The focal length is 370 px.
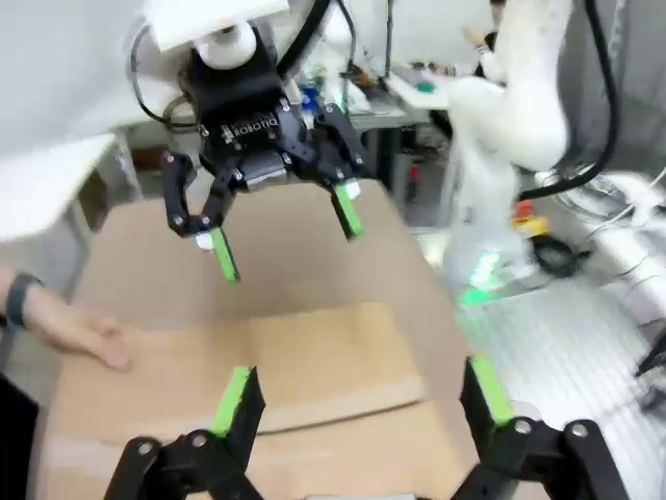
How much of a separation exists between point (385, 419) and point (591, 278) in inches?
26.37

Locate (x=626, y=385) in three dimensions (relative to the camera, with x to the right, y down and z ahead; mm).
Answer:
(501, 204, 501)

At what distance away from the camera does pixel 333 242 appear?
0.63m

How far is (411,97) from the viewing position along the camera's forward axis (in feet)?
5.51

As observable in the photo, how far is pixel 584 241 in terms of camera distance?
0.80 m

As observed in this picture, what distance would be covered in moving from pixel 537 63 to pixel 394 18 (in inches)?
102.31

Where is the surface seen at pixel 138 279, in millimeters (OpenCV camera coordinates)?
(-324, 17, 545)

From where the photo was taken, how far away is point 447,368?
44.1cm

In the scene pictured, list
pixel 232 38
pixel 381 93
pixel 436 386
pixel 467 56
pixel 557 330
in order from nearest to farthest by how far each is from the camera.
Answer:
1. pixel 232 38
2. pixel 436 386
3. pixel 557 330
4. pixel 381 93
5. pixel 467 56

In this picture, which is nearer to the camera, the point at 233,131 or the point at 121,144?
the point at 233,131

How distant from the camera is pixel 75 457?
0.773 feet

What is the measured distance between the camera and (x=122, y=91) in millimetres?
1780

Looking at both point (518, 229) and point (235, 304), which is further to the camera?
point (518, 229)

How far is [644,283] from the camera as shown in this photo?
64.5 cm

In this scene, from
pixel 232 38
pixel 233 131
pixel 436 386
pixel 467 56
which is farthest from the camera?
pixel 467 56

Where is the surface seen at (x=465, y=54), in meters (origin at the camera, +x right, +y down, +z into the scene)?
(1.053, -1.805, 2.700)

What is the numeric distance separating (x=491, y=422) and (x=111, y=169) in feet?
9.17

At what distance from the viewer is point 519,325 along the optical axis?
26.28 inches

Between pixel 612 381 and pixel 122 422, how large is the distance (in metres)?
0.71

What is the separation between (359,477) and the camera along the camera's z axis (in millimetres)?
248

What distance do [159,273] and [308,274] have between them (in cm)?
24.3

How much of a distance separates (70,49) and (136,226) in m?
2.27
